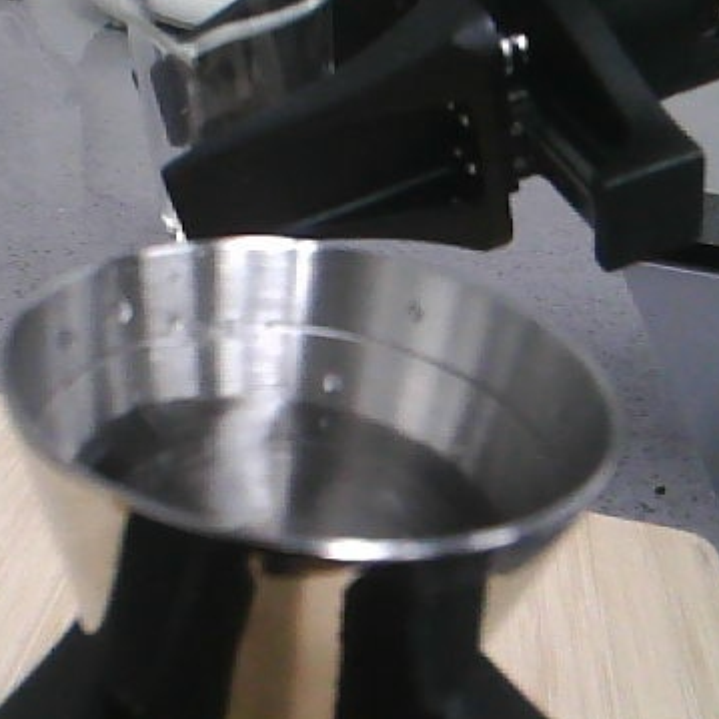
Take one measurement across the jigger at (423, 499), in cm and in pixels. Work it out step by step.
True span: about 4.4 cm
Endpoints: (78, 608), (615, 440)
Span in the image = sqrt((615 - 78)^2 + (608 - 440)^2) = 563 px
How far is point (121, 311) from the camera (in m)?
0.09
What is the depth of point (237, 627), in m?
0.06
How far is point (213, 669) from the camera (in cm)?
6.7
